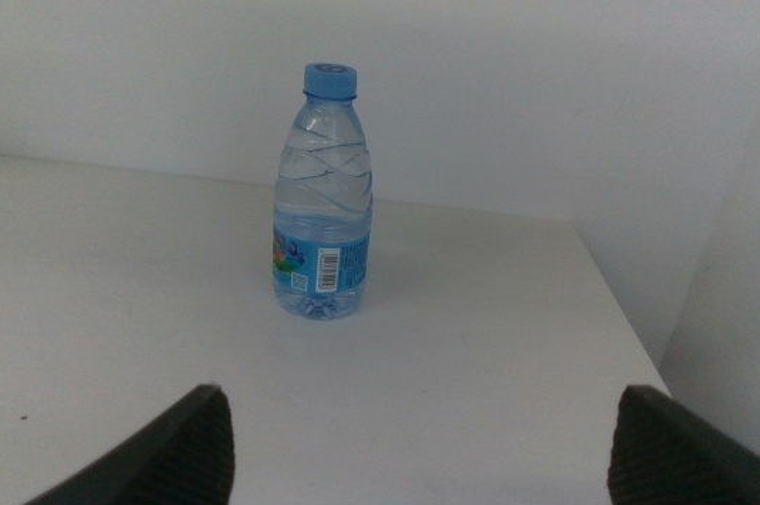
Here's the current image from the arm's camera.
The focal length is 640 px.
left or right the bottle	left
